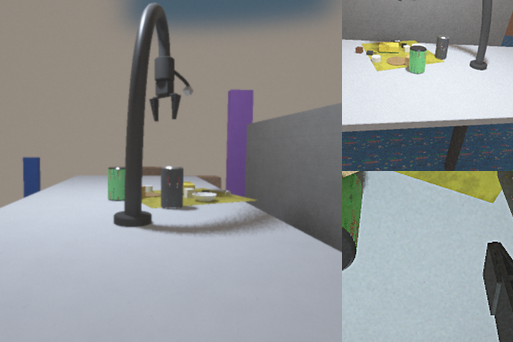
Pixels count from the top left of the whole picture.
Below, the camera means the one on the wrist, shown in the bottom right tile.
Is it the case that the surface at (402,321) is closer to the camera than the surface at (491,171)?
no
How far is the surface at (359,300) from me, looking through this camera? Answer in inches.
22.9 in
I'd like the distance from the camera to the surface at (486,335). Answer in inches.
26.2 in
